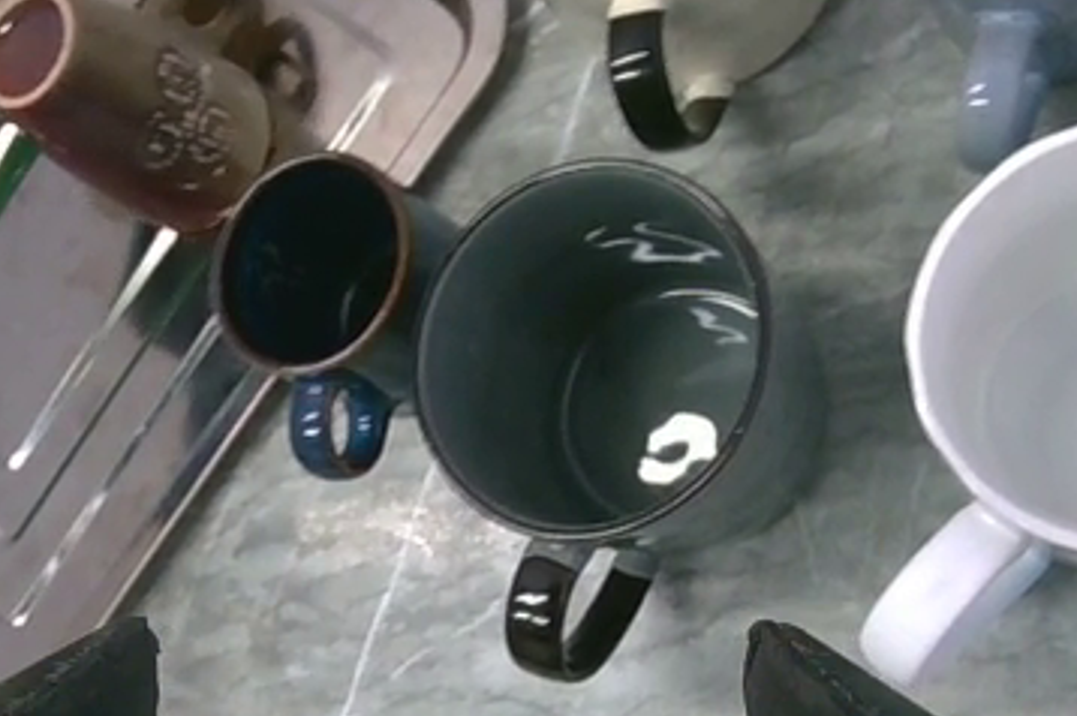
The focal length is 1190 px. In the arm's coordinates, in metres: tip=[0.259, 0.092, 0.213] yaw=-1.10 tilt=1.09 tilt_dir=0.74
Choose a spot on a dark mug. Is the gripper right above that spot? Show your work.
Dark mug: pixel (615, 374)
Spot straight below the gripper: (816, 667)
Offset right in the image ~ -0.053 m
Offset up in the image ~ 0.087 m
Image right, in the arm's axes = (cos(yaw), sin(yaw)) = (cos(-1.10), sin(-1.10)) = (0.454, -0.891)
Image up, in the arm's axes = (-sin(yaw), cos(yaw)) = (0.891, 0.454)
Move = offset right * image right + offset up * image up = -0.053 * (0.454, -0.891) + 0.087 * (0.891, 0.454) = (0.053, 0.087) m
Target = tip + move = (0.259, 0.092) + (0.053, 0.087) = (0.312, 0.179) m
Length of the move = sqrt(0.053**2 + 0.087**2) = 0.102 m
Lined up (within 0.02 m)? 0.102 >= 0.02, so no
